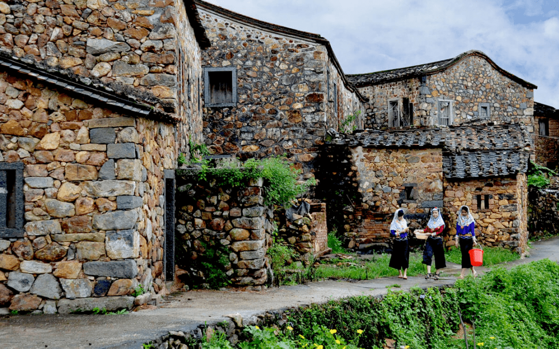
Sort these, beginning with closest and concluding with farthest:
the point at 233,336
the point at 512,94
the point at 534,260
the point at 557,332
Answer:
the point at 233,336 → the point at 557,332 → the point at 534,260 → the point at 512,94

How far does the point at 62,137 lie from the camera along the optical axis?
22.1 feet

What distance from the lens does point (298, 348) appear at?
6391mm

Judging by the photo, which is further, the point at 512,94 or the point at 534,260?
the point at 512,94

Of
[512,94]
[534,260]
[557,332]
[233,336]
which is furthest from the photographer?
[512,94]

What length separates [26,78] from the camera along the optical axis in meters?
6.76

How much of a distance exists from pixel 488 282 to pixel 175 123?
22.2ft

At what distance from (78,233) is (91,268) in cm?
49

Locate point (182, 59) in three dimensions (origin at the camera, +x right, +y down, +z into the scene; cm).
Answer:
(-185, -220, 976)

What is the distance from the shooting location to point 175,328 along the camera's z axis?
17.8 ft

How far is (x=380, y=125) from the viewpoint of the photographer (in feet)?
74.5

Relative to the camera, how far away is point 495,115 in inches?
904

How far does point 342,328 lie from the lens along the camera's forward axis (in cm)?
734

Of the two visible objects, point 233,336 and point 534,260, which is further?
point 534,260

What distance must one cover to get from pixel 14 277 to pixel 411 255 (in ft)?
31.9

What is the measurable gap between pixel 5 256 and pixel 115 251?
4.63ft

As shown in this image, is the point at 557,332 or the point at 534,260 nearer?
the point at 557,332

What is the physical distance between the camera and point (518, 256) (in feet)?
45.4

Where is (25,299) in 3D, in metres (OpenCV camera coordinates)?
(-3.27, 1.60, 6.57)

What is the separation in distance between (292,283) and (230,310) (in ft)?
9.57

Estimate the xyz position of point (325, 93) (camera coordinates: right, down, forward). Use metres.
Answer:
(1.33, -2.34, 14.80)

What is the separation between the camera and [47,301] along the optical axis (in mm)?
6582

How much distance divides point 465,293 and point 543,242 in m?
10.2
